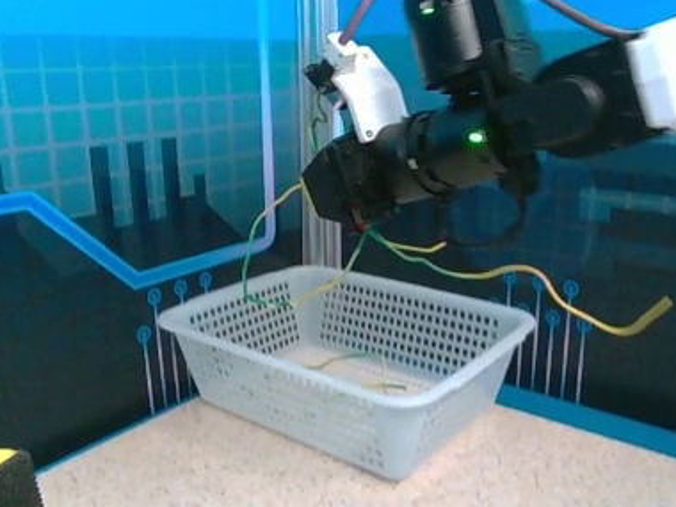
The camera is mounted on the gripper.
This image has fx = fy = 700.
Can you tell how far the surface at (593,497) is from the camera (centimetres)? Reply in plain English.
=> The z-distance from the camera to the surface at (593,497) is 61 centimetres.
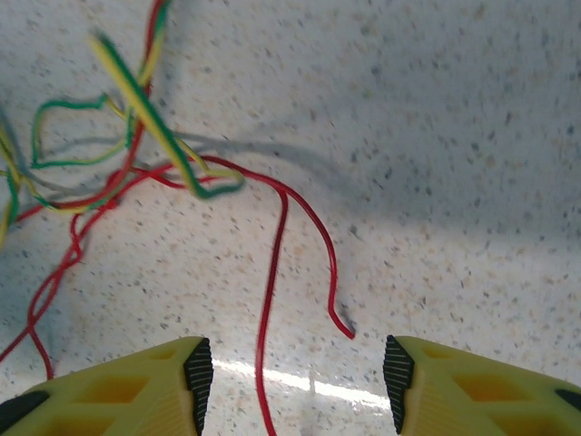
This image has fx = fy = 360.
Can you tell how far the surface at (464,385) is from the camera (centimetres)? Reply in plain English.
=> The z-distance from the camera to the surface at (464,385) is 7 centimetres.
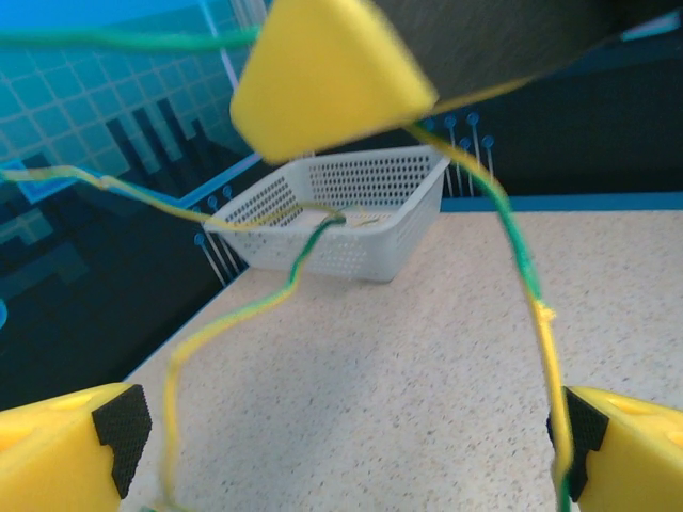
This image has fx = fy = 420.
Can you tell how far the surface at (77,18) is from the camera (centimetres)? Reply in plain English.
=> The z-distance from the camera to the surface at (77,18) is 51 centimetres.
